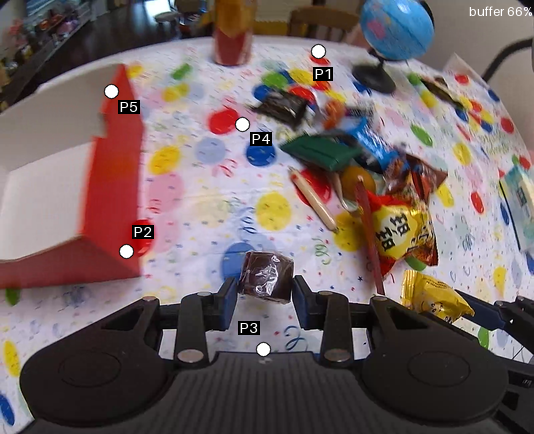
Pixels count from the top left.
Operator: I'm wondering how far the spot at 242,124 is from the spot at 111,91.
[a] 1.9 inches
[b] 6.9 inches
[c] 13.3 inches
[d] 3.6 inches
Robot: b
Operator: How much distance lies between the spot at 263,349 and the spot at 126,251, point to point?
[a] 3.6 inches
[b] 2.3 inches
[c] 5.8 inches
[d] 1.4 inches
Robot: c
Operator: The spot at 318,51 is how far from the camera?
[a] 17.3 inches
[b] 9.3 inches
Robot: a
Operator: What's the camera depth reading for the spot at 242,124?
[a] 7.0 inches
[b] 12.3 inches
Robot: b
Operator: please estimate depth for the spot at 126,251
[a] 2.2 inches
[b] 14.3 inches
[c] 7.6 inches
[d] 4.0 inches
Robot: c
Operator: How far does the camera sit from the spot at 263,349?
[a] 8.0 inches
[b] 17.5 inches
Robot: a
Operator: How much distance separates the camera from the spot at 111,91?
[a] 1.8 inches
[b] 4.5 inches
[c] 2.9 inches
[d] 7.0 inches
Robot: d
